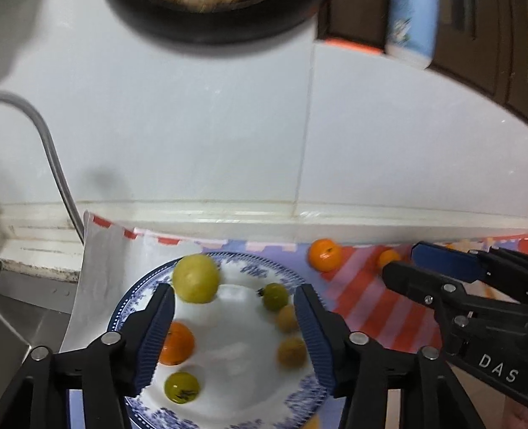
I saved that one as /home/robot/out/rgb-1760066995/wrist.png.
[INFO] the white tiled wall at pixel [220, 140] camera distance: 26.0 cm
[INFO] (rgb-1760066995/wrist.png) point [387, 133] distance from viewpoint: 26.4 cm
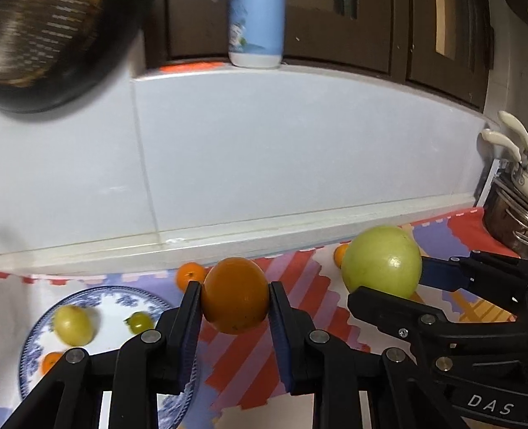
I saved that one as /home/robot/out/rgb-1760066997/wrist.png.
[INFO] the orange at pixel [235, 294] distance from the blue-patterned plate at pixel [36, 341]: 29.3 cm
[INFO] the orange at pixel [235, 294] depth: 10.8 cm
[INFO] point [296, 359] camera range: 7.5 cm
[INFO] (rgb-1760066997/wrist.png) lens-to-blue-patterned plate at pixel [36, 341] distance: 18.9 cm
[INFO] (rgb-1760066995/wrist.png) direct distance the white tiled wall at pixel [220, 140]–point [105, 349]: 23.3 cm
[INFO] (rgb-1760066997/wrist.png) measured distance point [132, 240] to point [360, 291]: 27.8 cm
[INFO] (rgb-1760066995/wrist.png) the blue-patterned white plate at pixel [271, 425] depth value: 15.3 cm
